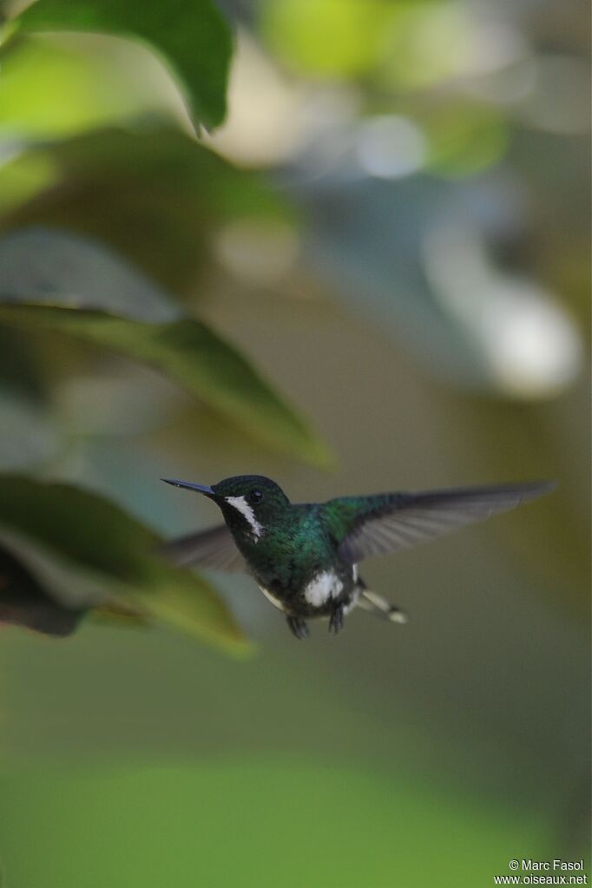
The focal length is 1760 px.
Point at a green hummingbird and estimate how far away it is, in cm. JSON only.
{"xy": [327, 539], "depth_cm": 32.8}
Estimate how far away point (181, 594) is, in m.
0.333
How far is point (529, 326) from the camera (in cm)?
47.5
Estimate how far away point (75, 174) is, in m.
0.407
